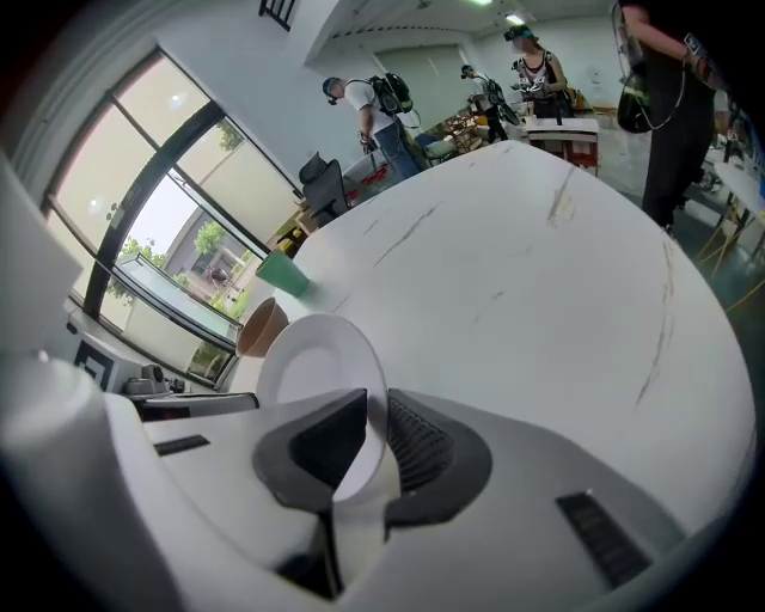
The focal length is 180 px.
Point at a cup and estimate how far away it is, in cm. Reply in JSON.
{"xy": [277, 268], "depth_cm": 30.0}
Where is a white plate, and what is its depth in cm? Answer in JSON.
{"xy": [323, 354], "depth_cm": 14.4}
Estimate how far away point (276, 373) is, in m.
0.151
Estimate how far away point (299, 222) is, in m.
1.938
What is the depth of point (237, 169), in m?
1.649
